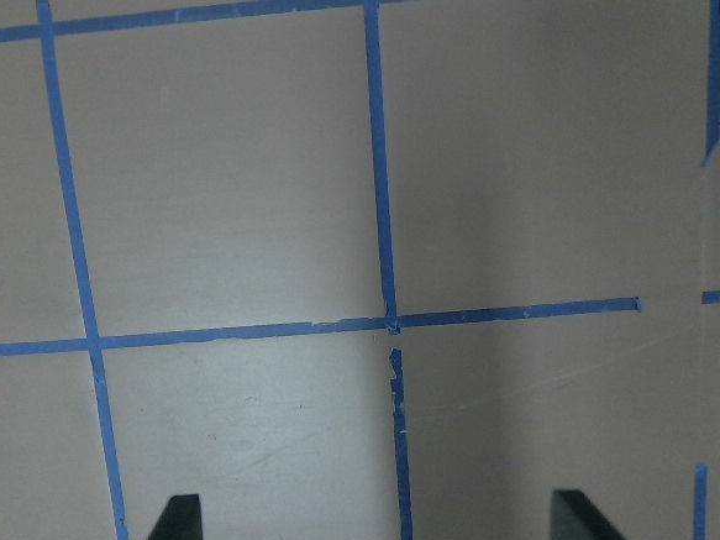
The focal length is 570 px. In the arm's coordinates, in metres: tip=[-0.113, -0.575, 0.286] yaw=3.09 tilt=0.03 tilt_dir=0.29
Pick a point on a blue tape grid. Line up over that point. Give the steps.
Blue tape grid: pixel (87, 312)
Where the gripper would land: (357, 326)
Error right in the picture ≈ -0.215 m
Error up in the picture ≈ 0.015 m
Picture right, in the arm's axes = (cos(yaw), sin(yaw)) = (cos(3.09), sin(3.09)) = (-0.999, 0.052)
Picture up, in the arm's axes = (-sin(yaw), cos(yaw)) = (-0.052, -0.999)
Move = error right * picture right + error up * picture up = -0.215 * (-0.999, 0.052) + 0.015 * (-0.052, -0.999) = (0.214, -0.026) m
New position = tip + move = (-0.113, -0.575) + (0.214, -0.026) = (0.101, -0.601) m
Distance to move = sqrt(0.214^2 + (-0.026)^2) = 0.216 m
Lined up before moving (within 0.02 m)? 0.216 >= 0.02, so no
